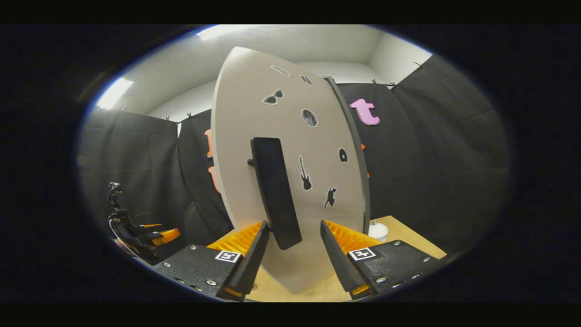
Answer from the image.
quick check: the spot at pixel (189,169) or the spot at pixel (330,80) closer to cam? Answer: The spot at pixel (330,80)
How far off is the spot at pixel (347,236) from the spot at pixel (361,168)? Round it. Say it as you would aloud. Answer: Thirty centimetres
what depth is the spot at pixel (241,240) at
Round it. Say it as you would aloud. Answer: Ten centimetres
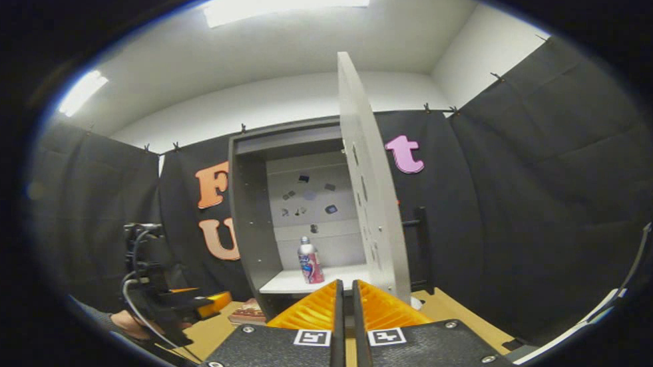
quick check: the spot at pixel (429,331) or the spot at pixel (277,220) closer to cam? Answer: The spot at pixel (429,331)
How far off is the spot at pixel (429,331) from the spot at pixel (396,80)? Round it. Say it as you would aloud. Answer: One hundred ninety-two centimetres
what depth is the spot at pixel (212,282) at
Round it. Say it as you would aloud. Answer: Ninety-eight centimetres
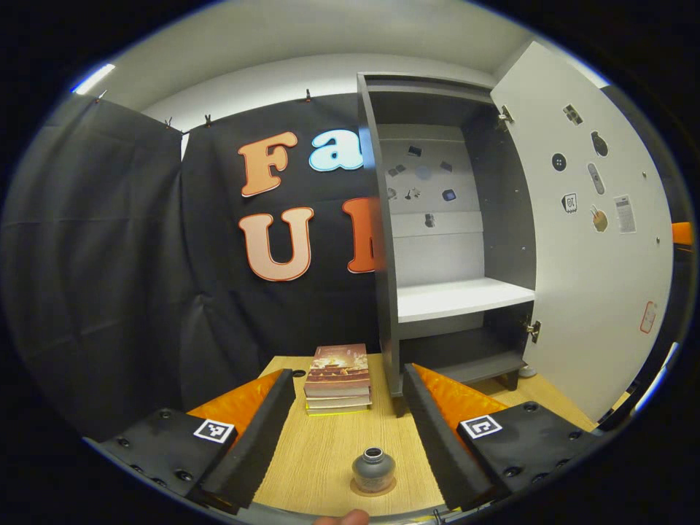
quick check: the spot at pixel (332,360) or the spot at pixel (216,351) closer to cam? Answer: The spot at pixel (332,360)
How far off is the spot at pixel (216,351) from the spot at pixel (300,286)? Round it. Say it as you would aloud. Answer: Fifty-three centimetres
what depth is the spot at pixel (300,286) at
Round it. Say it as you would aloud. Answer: Ninety-three centimetres
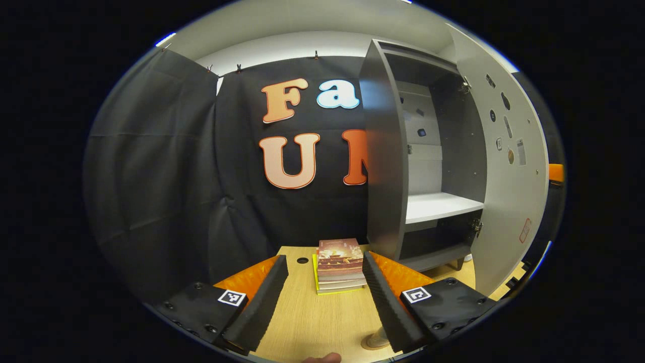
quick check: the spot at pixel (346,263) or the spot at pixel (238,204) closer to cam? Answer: The spot at pixel (346,263)
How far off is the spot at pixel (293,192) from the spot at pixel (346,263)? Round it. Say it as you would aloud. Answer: Fifty centimetres
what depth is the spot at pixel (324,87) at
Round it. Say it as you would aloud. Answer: Eighty centimetres
